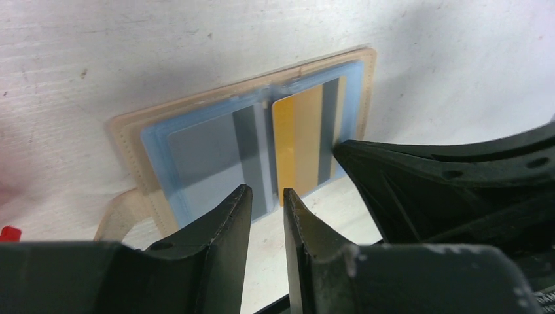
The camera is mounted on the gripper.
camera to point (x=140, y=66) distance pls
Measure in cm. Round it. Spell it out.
Twelve centimetres
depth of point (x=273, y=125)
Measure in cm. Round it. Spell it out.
Seventeen centimetres
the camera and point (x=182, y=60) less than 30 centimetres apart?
Yes
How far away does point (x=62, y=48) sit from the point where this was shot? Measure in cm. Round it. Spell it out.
Ten centimetres
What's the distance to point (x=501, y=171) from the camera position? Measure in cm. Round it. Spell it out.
Thirteen centimetres
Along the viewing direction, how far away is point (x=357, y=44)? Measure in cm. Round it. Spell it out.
Eighteen centimetres
